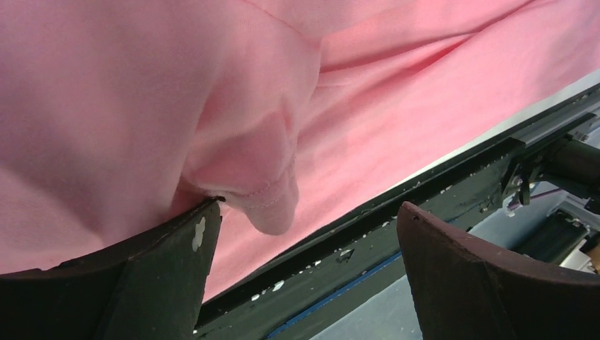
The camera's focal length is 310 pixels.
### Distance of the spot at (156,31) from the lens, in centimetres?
9.8 cm

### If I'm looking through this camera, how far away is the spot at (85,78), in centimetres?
9.9 cm

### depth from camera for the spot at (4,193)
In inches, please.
4.1 in

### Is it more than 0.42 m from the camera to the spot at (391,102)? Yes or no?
no

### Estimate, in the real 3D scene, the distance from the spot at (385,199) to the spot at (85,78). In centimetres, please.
22.4 cm

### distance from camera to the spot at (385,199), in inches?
10.4 in

